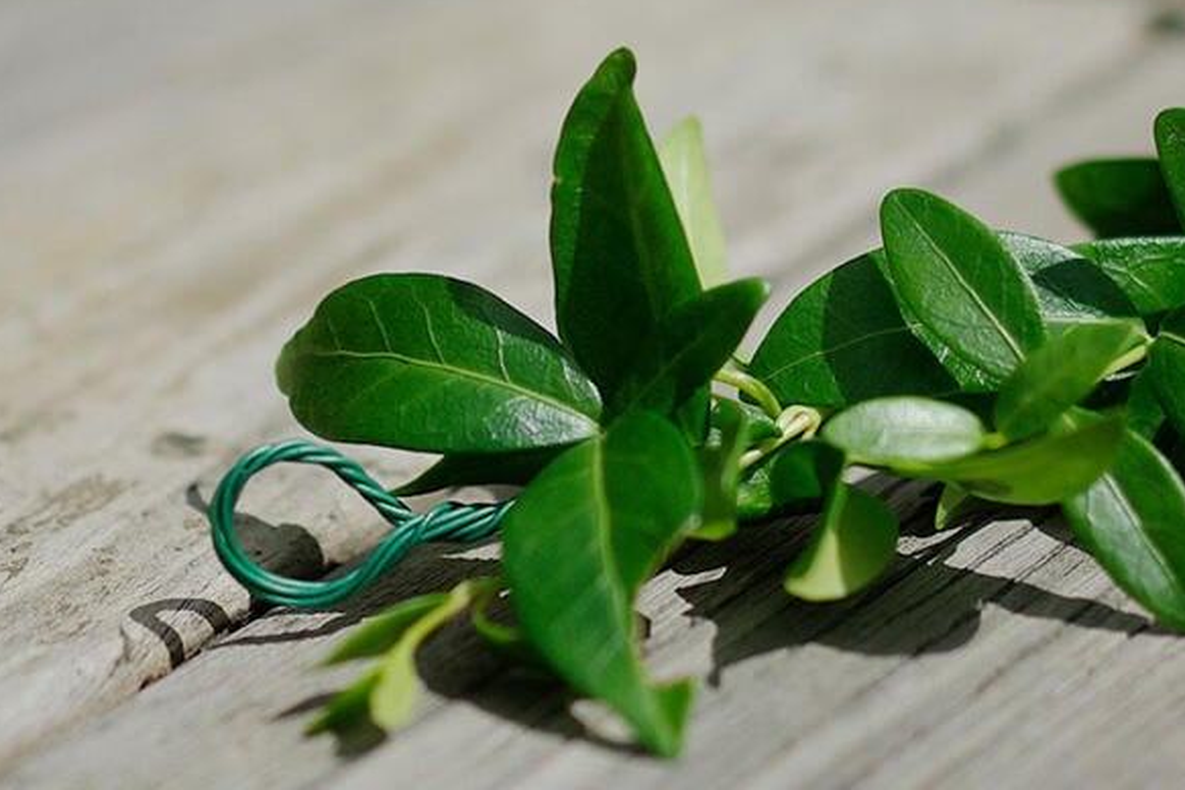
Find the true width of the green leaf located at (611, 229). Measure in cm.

1.5 cm

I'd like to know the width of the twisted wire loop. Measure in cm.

1.8 cm

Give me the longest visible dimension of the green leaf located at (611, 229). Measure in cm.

3.7 cm

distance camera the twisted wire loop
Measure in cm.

33.1 cm

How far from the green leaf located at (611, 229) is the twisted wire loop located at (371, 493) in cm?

4.7 cm

